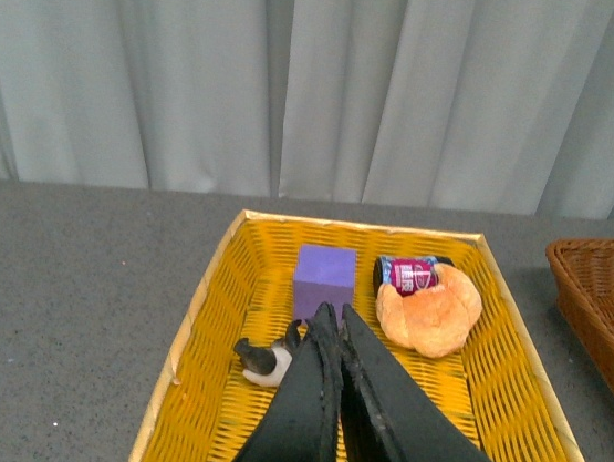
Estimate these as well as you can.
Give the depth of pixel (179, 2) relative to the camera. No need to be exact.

about 52 cm

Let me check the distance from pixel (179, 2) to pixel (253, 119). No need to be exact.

about 16 cm

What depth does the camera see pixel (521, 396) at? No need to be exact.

about 34 cm

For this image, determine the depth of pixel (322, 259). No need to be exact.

about 43 cm

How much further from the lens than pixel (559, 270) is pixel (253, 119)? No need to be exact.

about 13 cm

